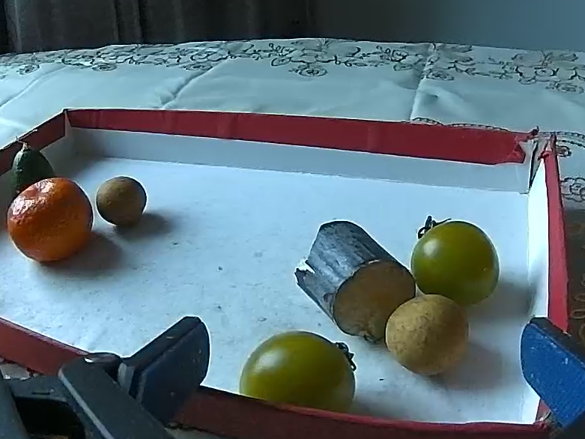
the small brown fruit at (427, 329) width (real): 3 centimetres
the small brown fruit at (427, 329) depth from viewpoint: 18 centimetres
the small brown fruit at (427, 329)–the orange at (52, 211) distance: 18 centimetres
